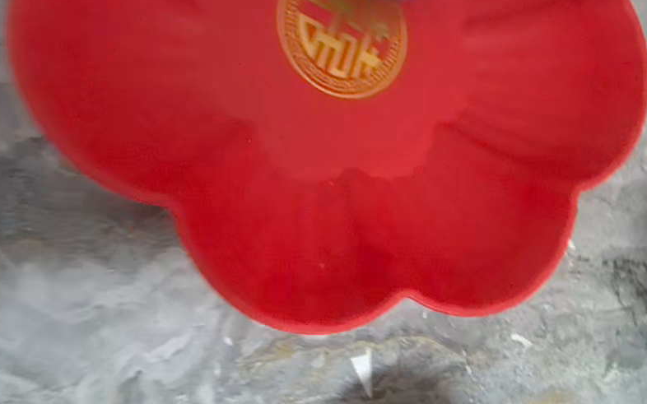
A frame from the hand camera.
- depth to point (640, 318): 11.1 inches
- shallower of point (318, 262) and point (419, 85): point (318, 262)
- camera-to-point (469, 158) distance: 10.0 inches
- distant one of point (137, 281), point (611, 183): point (611, 183)
